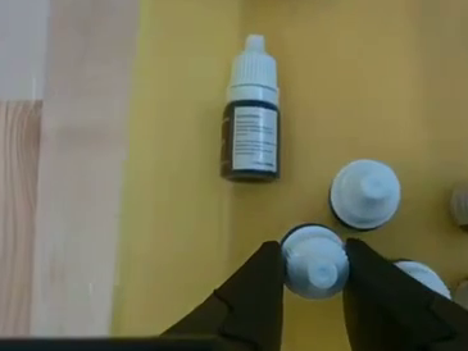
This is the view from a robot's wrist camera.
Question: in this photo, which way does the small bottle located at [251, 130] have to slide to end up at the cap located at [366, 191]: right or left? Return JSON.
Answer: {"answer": "right"}

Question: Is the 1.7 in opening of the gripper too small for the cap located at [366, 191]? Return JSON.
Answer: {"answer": false}

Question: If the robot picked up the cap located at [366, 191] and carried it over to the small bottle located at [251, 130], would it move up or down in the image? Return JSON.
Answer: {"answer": "up"}

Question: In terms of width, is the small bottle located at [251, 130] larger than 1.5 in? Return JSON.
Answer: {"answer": false}

